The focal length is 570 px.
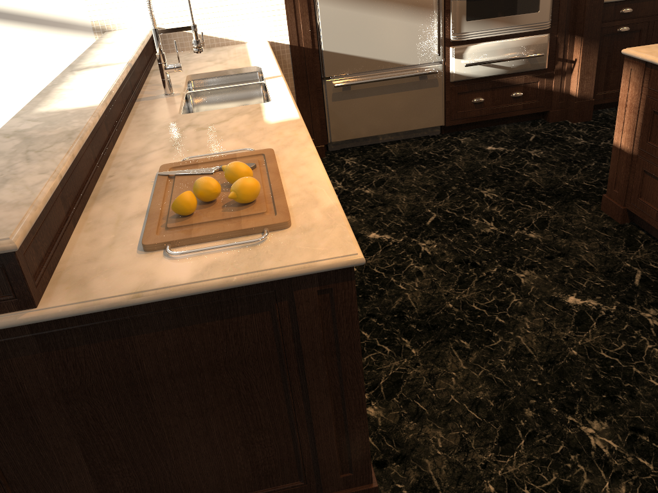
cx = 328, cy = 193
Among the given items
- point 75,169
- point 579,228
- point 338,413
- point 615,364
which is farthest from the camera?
point 579,228

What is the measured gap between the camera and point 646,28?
14.1 feet

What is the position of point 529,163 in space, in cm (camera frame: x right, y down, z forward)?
(136, -20, 385)

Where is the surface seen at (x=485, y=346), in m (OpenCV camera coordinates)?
(0.64, 0.63, 2.31)

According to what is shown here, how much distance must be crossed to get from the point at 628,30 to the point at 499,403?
3414mm

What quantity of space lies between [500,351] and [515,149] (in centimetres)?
214

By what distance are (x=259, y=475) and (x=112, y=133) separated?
53.2 inches

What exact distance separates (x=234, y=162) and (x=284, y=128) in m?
0.55

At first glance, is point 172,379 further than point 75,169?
No

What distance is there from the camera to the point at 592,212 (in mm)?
3185

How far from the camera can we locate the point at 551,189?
11.4 ft

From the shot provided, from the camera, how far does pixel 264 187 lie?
5.53 feet

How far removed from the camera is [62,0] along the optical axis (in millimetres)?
3550

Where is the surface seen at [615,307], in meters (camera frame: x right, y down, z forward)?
(1.23, 0.50, 2.45)

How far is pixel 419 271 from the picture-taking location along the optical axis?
2.82 meters

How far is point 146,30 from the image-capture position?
356 cm

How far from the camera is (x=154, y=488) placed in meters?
1.58

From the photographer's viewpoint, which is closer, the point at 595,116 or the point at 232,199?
the point at 232,199

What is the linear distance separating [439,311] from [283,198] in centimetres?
125

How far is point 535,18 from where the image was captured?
4.11m

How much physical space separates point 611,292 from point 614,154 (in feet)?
2.79

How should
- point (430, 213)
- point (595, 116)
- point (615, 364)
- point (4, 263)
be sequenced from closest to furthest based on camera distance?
point (4, 263), point (615, 364), point (430, 213), point (595, 116)

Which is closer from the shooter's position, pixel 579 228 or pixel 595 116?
pixel 579 228
